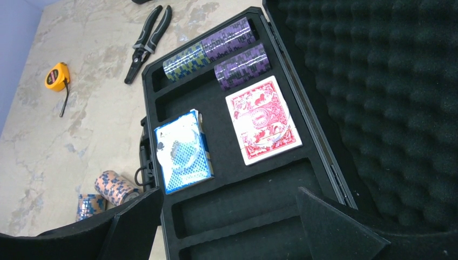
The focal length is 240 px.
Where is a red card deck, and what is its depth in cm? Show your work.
Pixel: (266, 131)
Opposite edges: (235, 130), (288, 110)
Span in pixels = √((288 - 235)² + (130 - 110)²) = 57 px
Physical span ≈ 6.5 cm
Distance = focal length × physical span / span in pixels = 240 × 6.5 / 57 = 27.4 cm
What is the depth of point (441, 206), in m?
0.166
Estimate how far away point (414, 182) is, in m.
0.181
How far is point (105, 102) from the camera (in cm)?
47.3
